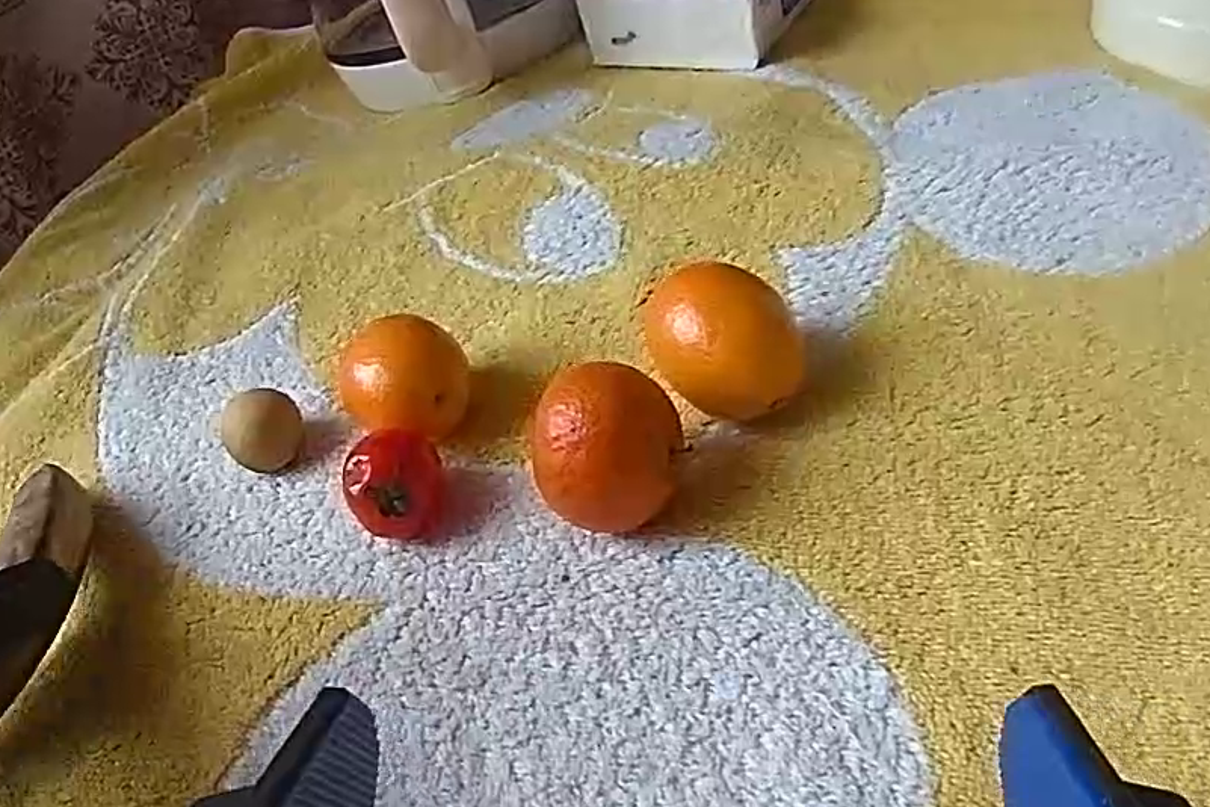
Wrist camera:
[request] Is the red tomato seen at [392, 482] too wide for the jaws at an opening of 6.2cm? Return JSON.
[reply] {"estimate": false}
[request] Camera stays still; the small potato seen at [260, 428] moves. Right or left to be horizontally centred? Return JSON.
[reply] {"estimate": "right"}
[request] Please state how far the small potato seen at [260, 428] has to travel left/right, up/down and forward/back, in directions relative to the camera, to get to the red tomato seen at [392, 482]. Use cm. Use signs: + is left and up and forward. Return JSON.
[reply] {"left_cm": -5.3, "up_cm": -1.5, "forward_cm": -3.2}
